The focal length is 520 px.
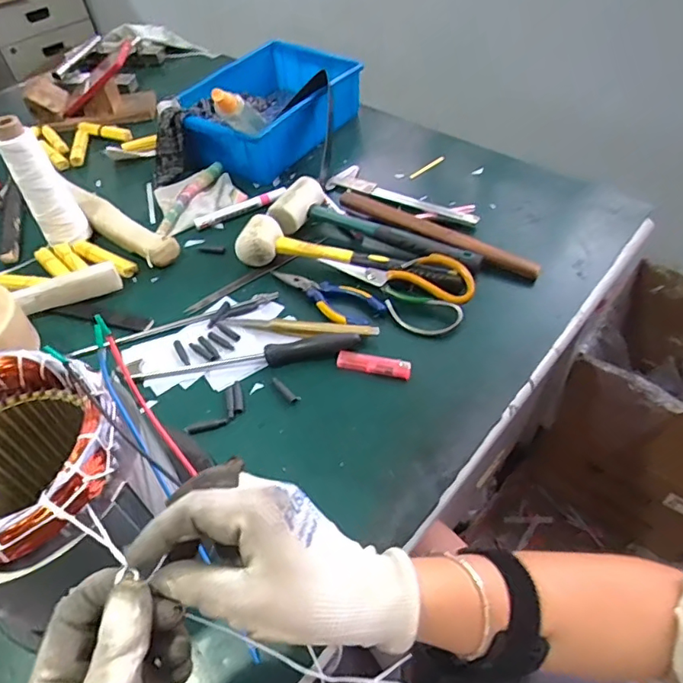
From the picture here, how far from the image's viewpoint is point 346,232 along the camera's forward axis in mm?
716

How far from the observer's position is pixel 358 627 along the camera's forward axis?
26.0 cm

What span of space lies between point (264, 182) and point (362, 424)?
0.460m

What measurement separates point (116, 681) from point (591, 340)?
3.189 ft

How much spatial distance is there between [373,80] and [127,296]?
4.426ft

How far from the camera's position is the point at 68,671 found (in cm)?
25.5

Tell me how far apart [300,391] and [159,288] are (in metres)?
0.266

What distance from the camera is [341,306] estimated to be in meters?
0.619

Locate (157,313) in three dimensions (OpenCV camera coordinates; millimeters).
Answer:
(-239, -36, 674)

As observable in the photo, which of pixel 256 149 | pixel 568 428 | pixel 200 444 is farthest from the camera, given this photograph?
pixel 568 428

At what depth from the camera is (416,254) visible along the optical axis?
0.680 meters

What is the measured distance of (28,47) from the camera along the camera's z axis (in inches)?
90.83

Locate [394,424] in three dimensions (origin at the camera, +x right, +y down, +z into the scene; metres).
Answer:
(0.053, 0.083, 0.523)

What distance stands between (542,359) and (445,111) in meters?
1.182

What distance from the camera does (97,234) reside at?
0.733 m

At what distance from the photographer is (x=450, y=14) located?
131.0 cm

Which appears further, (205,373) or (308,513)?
(205,373)

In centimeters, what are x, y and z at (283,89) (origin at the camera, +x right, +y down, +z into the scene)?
(-10.9, -47.7, 98.2)

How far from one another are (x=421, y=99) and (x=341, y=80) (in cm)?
80.4

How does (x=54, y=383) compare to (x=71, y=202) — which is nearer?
(x=54, y=383)

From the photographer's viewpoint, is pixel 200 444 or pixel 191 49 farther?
pixel 191 49

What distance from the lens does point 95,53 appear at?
1.121m

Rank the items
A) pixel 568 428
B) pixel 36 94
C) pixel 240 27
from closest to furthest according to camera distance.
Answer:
pixel 36 94, pixel 568 428, pixel 240 27
